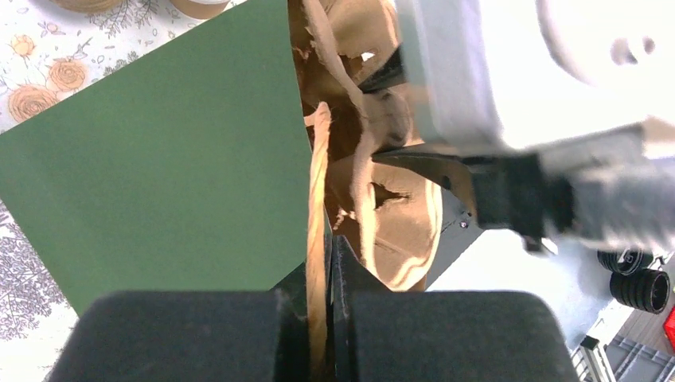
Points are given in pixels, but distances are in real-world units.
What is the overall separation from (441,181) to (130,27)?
1.201 feet

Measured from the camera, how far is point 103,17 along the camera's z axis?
0.338 metres

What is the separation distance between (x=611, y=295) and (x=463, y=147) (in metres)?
0.960

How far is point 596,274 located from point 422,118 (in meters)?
0.886

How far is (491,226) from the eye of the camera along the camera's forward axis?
116mm

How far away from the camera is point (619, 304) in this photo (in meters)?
0.790

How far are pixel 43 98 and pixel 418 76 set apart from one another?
400 mm

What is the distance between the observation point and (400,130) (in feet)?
0.679

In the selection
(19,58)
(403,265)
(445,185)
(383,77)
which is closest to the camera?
(445,185)

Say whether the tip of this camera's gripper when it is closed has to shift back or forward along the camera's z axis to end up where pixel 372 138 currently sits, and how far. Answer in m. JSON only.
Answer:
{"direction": "forward", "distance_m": 0.034}

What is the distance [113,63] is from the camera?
34.5 centimetres

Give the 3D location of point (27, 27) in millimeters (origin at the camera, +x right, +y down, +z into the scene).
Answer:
(-289, -155, 315)

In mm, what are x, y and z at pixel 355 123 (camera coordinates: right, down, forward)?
(9, -39, 189)

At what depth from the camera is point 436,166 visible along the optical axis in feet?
0.501

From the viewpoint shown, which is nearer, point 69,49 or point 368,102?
point 368,102

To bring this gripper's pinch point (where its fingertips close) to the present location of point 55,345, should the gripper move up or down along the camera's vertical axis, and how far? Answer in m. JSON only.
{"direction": "down", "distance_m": 0.133}

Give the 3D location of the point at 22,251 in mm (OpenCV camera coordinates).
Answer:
(-304, 54, 325)

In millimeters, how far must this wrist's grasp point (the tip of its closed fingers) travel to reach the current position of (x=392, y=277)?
76

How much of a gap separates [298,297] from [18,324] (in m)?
0.401

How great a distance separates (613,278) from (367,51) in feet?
2.773

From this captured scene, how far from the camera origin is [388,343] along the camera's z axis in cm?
3.1

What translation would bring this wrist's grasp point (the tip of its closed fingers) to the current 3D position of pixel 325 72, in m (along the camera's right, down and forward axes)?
(-0.005, -0.084, 0.033)

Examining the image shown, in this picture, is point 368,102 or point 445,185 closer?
point 445,185

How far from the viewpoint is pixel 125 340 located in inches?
1.23

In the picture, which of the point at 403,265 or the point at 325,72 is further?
the point at 403,265

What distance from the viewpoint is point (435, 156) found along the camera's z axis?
153mm

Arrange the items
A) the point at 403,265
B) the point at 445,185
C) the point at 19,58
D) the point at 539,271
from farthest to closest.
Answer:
the point at 539,271 → the point at 19,58 → the point at 403,265 → the point at 445,185
